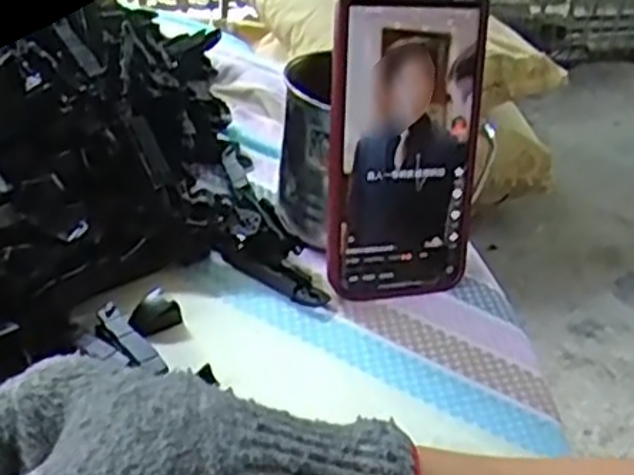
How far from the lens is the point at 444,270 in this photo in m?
0.448

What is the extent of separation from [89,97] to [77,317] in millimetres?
123

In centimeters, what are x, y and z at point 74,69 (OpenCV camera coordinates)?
(-13.1, -9.2, 46.5)

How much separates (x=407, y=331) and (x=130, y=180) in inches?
6.43

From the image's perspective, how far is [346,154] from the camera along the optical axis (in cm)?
41.4

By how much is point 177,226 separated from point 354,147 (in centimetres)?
10.2

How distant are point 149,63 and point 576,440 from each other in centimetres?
126.9

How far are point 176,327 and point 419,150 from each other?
14.9 centimetres

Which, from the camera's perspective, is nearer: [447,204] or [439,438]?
[439,438]

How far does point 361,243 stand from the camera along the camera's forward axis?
1.405 feet

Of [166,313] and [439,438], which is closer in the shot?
[439,438]

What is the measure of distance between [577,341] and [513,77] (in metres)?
0.580

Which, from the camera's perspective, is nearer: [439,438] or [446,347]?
[439,438]

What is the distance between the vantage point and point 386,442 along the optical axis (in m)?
0.223

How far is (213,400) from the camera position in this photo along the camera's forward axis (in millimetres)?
213

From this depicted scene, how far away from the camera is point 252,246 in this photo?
44.4cm

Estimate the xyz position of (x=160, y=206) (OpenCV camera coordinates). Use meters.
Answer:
(-0.081, -0.016, 0.440)

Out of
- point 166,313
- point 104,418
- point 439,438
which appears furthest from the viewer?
point 166,313

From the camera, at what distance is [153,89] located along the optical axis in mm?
484

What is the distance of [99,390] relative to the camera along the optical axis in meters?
0.210

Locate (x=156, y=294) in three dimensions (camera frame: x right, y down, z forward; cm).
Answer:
(-7.9, 2.8, 41.5)

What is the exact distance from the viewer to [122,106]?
469mm

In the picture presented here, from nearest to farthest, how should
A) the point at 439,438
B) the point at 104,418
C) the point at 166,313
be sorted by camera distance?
the point at 104,418
the point at 439,438
the point at 166,313
